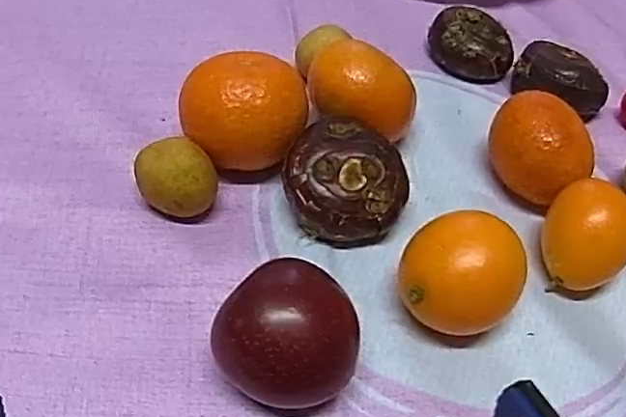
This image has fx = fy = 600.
Split the photo with one vertical cut so the small orange fruit seen at column 461, row 273 and the dark red round fruit seen at column 284, row 335 land in different parts: is the dark red round fruit seen at column 284, row 335 in the left or right part? -> left
Would choosing the dark red round fruit seen at column 284, row 335 be an error if the request was for whichever of the dark red round fruit seen at column 284, row 335 and the small orange fruit seen at column 461, row 273 is further left in the image? -> no
